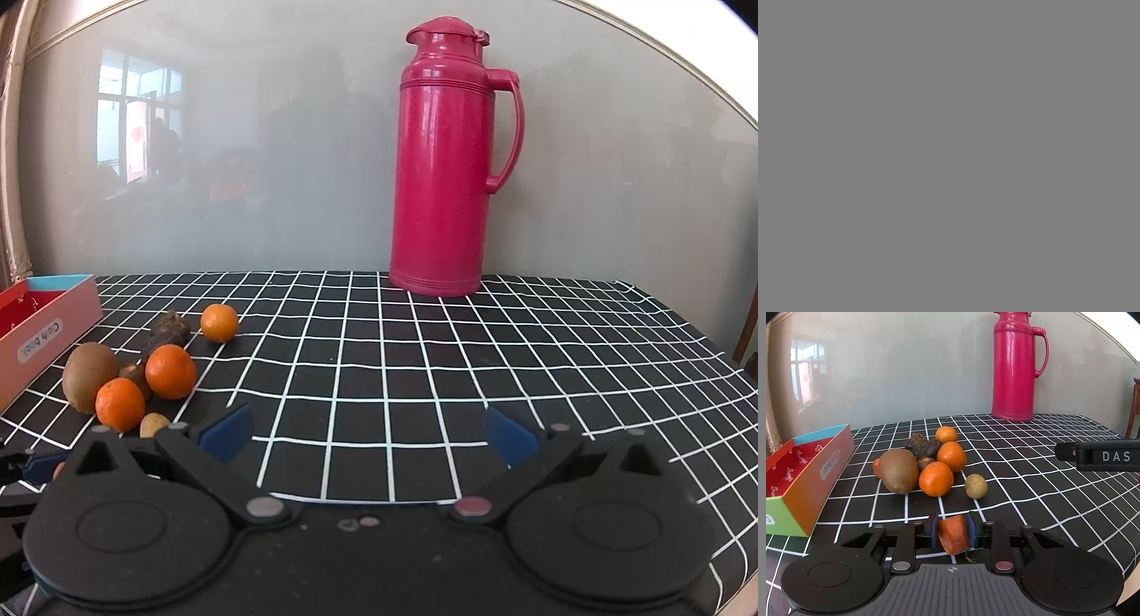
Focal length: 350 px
If I'm looking through this camera, how far away is the red thermos at x=443, y=171? In centimeters, please. Leave out the unit. 40.6
Given the surface at x=492, y=462 and the surface at x=610, y=382, return the one closer to the camera. surface at x=492, y=462
Find the distance between the surface at x=199, y=335 and the camera. In centimeters, please. Leave out the unit. 34.4
